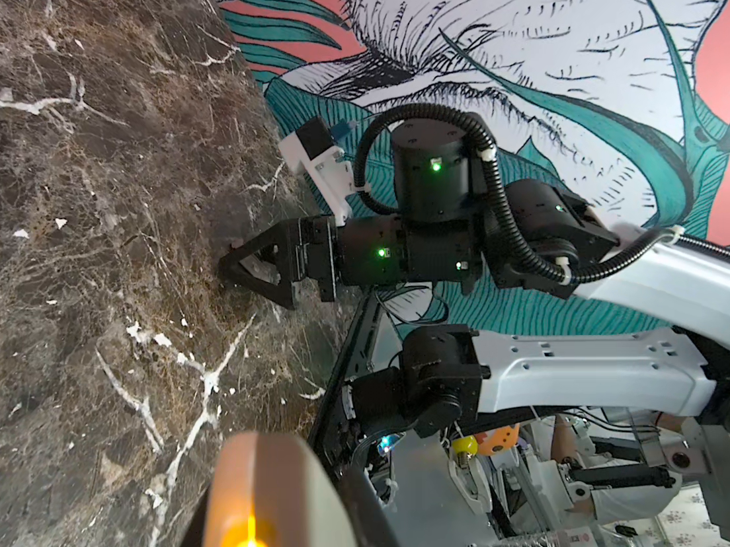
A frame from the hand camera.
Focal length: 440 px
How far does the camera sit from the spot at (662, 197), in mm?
Somewhere near 702 millimetres.
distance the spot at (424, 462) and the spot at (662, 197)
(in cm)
Estimated: 48.6 centimetres.
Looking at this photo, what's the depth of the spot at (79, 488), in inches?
Somewhere near 8.3 inches.
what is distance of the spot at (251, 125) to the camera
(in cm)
57.0 centimetres, roughly.
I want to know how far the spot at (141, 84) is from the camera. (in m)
Maybe 0.371 metres.
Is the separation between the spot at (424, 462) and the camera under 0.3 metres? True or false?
False.
